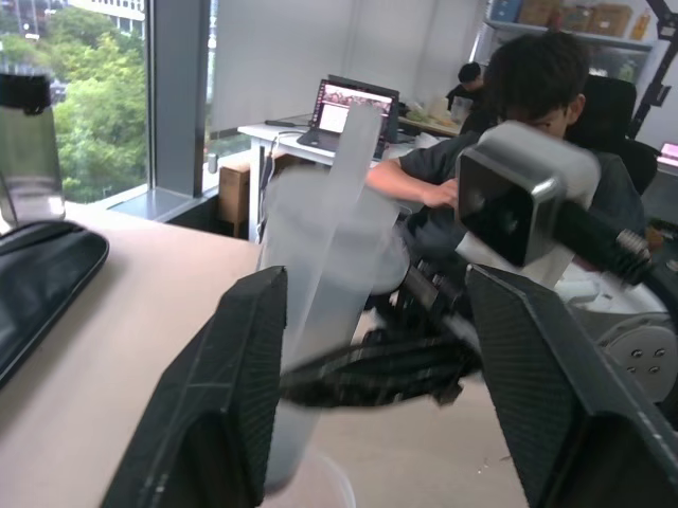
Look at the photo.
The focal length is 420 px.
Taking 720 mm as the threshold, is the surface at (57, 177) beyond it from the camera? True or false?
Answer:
false
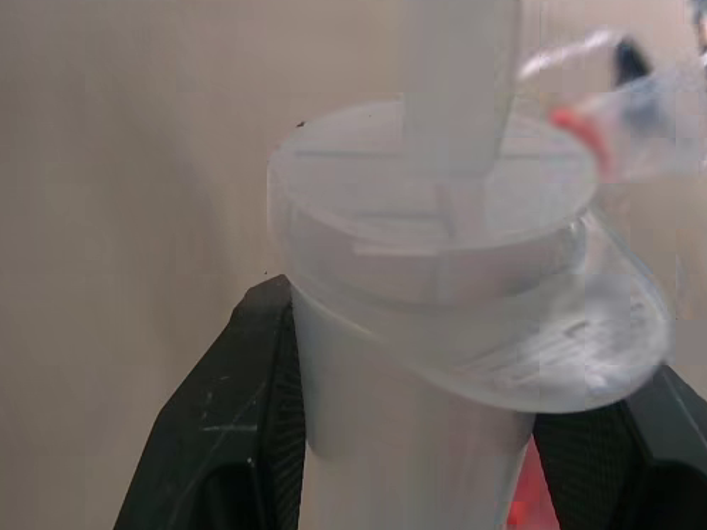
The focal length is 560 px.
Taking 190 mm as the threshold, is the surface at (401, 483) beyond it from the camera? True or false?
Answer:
false
